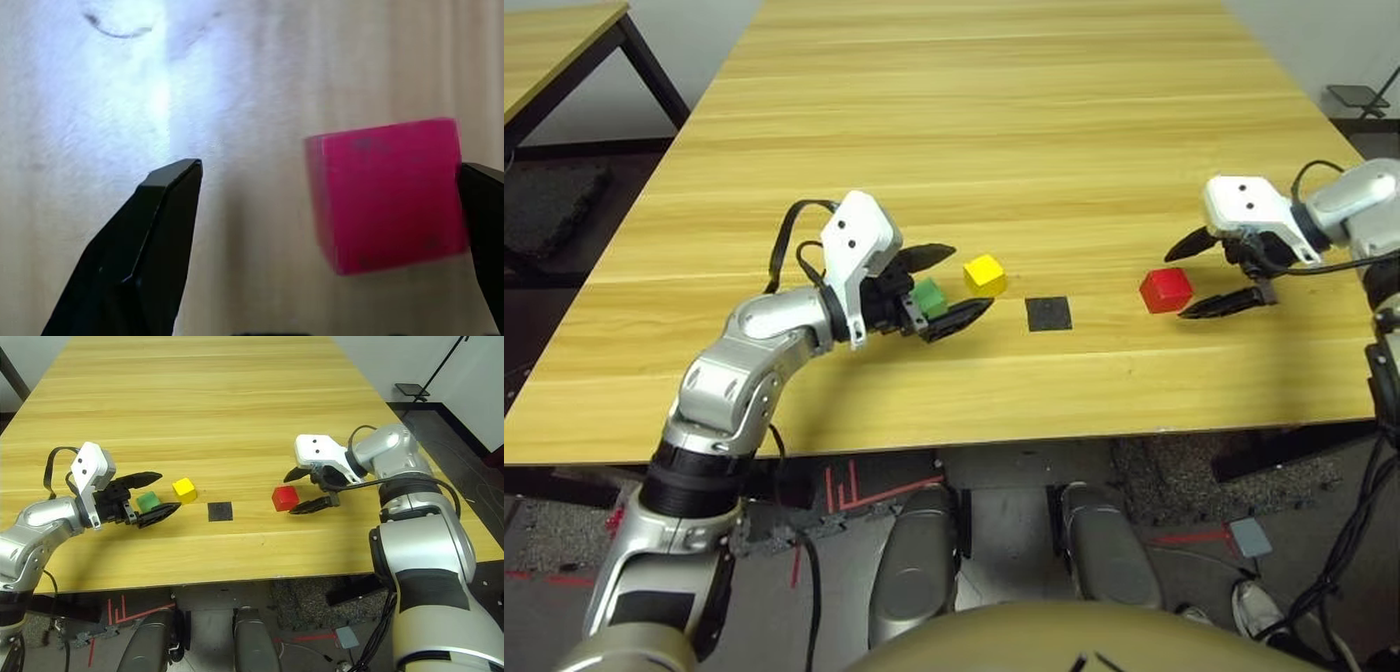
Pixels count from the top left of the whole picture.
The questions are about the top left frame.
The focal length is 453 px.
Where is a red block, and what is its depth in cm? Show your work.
Position in the image: (389, 190)
Opposite edges: (379, 126), (399, 266)
Apparent size = √((399 - 379)² + (266 - 126)²) = 141 px
True size ≈ 3.7 cm
Distance = focal length × true size / apparent size = 453 × 3.7 / 141 = 11.9 cm
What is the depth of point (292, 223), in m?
0.163
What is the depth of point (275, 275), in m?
0.162
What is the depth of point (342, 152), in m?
0.118
